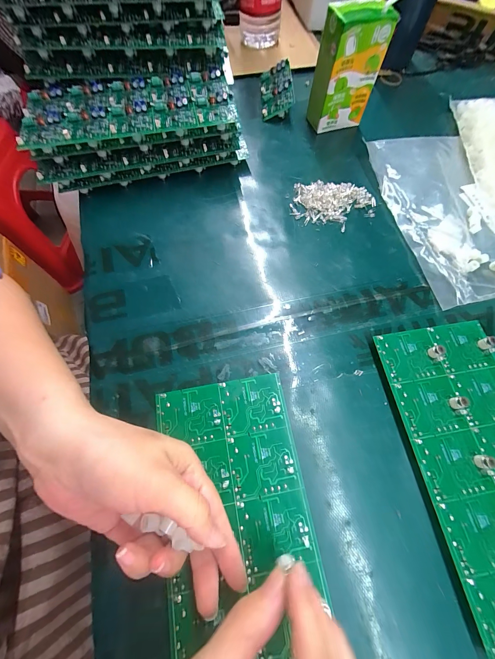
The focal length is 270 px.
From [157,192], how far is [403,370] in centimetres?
33.4

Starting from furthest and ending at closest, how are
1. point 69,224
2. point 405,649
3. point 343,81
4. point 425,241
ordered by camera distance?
point 69,224 > point 343,81 > point 425,241 > point 405,649

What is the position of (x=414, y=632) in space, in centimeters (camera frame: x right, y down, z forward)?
(11.5, 20.9, 18.7)

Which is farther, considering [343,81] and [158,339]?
[343,81]

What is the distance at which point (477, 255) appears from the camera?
0.950 ft

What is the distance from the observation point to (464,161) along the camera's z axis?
0.352 meters

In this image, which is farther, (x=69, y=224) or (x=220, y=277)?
(x=69, y=224)

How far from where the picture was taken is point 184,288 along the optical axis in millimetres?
279

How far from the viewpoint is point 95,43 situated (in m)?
0.304

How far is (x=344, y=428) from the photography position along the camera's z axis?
0.234m

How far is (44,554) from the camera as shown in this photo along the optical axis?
0.228 m

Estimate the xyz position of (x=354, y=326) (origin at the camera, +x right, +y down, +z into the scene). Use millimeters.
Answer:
(106, -3, 267)

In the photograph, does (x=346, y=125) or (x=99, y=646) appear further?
(x=346, y=125)

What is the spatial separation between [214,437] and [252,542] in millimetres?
77

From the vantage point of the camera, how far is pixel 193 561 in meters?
0.169

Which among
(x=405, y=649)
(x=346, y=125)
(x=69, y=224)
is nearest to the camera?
(x=405, y=649)

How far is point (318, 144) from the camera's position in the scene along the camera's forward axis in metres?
0.373

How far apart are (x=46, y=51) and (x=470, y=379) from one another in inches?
21.56

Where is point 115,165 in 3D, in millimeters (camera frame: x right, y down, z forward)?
(-148, -185, 305)

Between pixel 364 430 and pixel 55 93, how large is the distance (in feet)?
1.577

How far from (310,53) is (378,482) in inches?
27.75

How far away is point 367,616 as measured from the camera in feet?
0.623

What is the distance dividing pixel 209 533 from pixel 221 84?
44.1 cm
